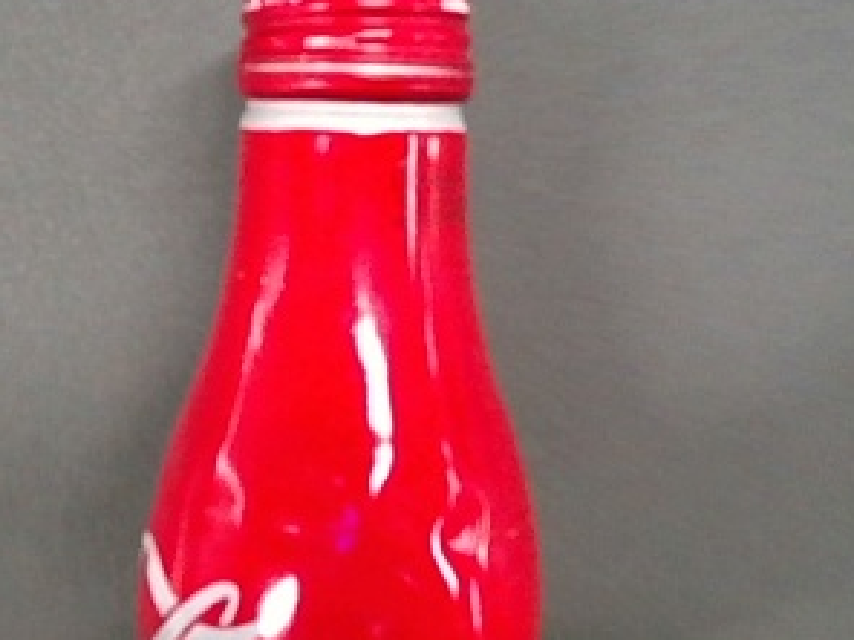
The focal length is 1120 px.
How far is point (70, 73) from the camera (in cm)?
16.7
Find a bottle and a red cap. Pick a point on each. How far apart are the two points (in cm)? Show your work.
Bottle: pixel (341, 497), depth ≈ 12.3 cm
Red cap: pixel (359, 10), depth ≈ 12.1 cm
Difference in the image plane ≈ 5.3 cm
Depth difference = 12.3 - 12.1 = 0.2 cm
Total distance = √(difference in the image plane² + depth difference²) = √(5.3² + 0.2²) = 5.3 cm
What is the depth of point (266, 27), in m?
0.12
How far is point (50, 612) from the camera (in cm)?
18.0
